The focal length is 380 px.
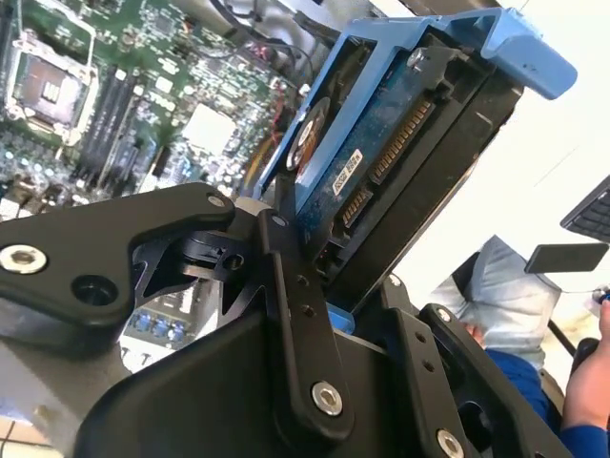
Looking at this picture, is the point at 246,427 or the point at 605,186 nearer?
the point at 246,427

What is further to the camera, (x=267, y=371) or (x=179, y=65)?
(x=179, y=65)

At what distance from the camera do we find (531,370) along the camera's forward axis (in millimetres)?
1000

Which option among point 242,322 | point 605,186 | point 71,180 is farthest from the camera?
point 605,186

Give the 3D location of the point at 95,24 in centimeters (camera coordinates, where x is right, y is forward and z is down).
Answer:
(-20.3, 36.6, -19.8)

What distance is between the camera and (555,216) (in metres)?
0.719

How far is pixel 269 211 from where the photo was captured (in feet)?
0.397

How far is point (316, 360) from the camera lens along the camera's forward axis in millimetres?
72

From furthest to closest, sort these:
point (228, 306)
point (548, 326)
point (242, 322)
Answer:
point (548, 326) → point (228, 306) → point (242, 322)

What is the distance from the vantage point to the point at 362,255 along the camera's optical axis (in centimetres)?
11.2

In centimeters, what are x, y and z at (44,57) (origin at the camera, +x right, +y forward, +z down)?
(-26.2, 37.8, -17.1)

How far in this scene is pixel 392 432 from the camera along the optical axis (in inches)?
2.93

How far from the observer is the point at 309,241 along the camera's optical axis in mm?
119

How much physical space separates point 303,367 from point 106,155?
0.453 metres

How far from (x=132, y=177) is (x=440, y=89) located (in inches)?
17.35

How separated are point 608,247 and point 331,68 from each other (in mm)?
909

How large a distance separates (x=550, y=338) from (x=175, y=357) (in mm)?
1291

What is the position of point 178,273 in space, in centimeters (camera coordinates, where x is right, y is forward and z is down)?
(-3.4, 10.4, 1.3)

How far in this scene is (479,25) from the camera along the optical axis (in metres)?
0.093

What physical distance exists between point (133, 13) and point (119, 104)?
3.70 inches

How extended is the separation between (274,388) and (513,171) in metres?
0.563

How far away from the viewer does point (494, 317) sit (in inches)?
39.37
